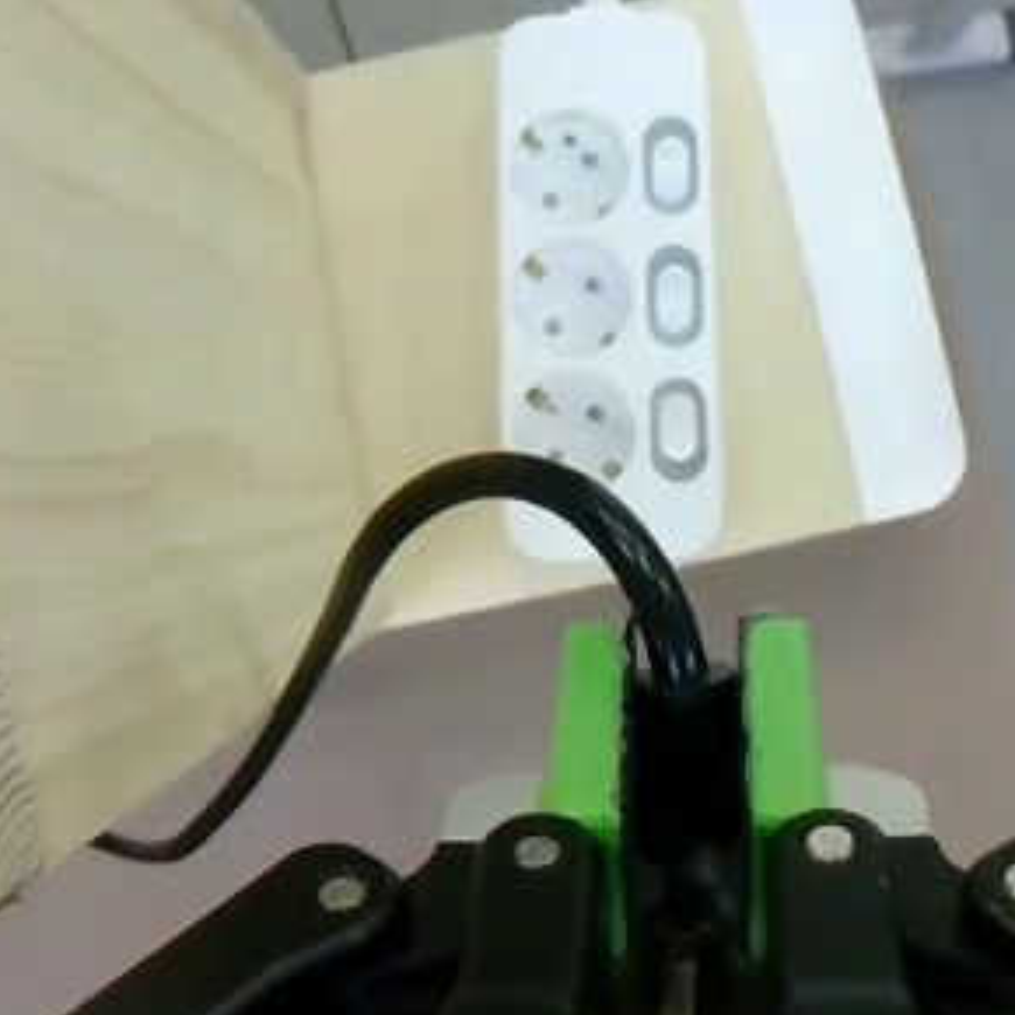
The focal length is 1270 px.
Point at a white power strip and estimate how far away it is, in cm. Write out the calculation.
Position in the image: (603, 85)
Edge pixels: (502, 285), (715, 277)
Apparent size = √((715 - 502)² + (285 - 277)²) = 213 px
Real size ≈ 6.8 cm
Distance from the camera = focal length · real size / apparent size = 1270 · 6.8 / 213 = 40.5 cm
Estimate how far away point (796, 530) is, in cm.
42.9
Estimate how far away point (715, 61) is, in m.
0.442
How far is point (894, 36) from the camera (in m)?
1.388
